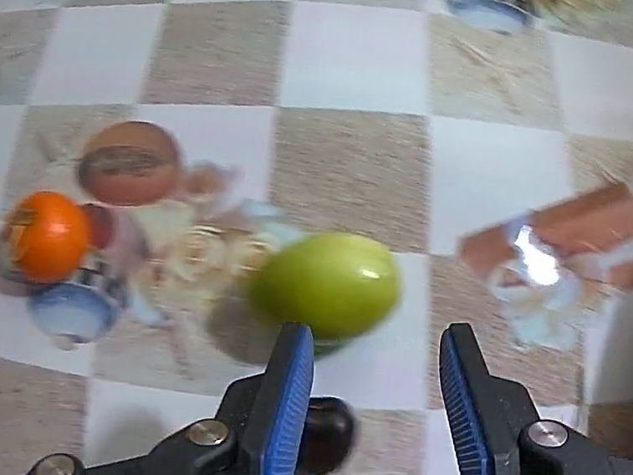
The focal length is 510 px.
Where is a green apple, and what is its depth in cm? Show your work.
Position in the image: (331, 282)
Edge pixels: (264, 315), (394, 260)
Size in pixels = √((394 - 264)² + (315 - 260)²) = 141 px
True size ≈ 4.8 cm
Depth = focal length × true size / size in pixels = 510 × 4.8 / 141 = 17.4 cm
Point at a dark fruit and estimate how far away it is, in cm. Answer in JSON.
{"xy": [327, 436], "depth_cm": 15.8}
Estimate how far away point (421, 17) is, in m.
0.247
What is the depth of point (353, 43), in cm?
23.7
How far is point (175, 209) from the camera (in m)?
0.204
